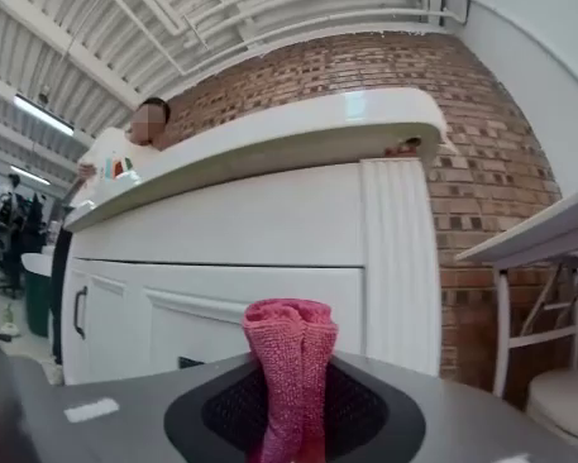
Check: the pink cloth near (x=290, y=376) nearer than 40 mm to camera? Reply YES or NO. NO
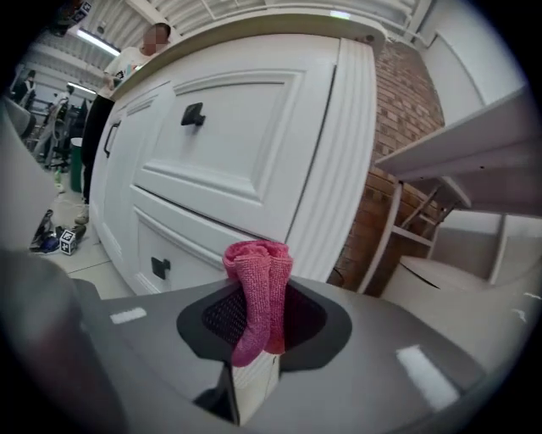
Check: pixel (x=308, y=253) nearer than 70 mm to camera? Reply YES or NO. NO
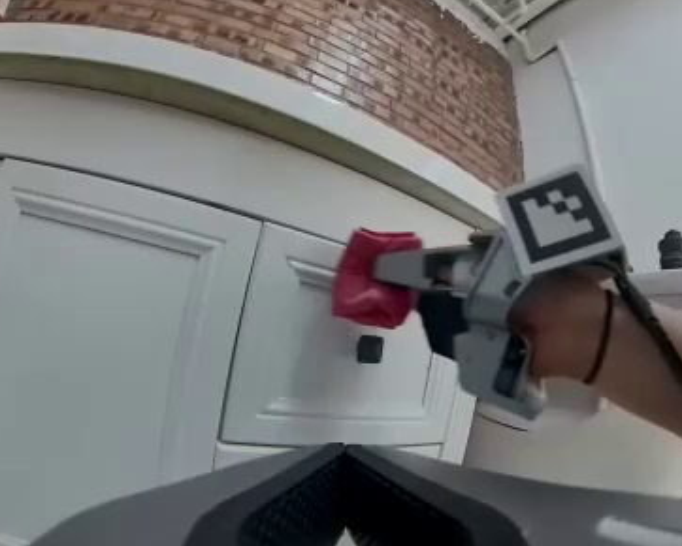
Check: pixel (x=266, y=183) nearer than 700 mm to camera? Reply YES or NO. YES
